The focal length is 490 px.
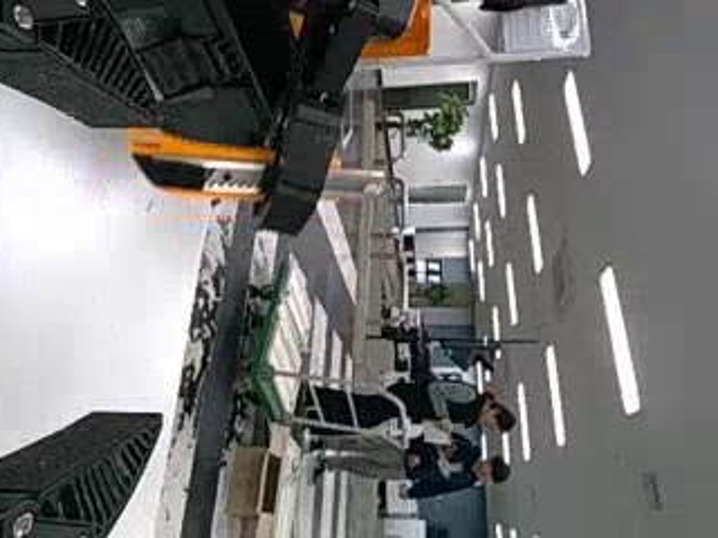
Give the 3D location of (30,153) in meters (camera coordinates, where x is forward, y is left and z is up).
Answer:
(0.384, 0.268, 0.094)

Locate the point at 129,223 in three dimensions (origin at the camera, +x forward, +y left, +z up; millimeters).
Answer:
(514, 248, 49)

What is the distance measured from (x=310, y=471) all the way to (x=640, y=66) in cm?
442.7

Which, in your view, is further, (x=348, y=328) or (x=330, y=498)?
(x=348, y=328)

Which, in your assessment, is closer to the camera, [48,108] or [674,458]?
[48,108]

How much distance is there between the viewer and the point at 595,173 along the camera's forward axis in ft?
16.331

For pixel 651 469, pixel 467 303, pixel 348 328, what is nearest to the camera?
pixel 651 469

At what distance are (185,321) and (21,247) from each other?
0.274m

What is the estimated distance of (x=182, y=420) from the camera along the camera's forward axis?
2.087 m

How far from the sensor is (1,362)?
0.352m

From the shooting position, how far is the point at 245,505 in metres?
2.546

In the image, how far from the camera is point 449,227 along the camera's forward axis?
9568mm

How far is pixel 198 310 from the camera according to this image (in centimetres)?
226.7

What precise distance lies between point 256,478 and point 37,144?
2.544 meters

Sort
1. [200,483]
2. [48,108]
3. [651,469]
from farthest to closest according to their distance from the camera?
[651,469] → [200,483] → [48,108]

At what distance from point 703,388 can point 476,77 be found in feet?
23.815

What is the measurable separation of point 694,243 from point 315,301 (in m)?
3.006

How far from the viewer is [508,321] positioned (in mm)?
9323

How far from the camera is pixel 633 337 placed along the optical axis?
4.109 metres

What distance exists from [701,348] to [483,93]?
7027mm

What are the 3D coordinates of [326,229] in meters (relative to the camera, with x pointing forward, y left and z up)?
(5.275, 0.359, 0.424)

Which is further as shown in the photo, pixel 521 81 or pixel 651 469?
pixel 521 81

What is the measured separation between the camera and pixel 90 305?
1.485 feet
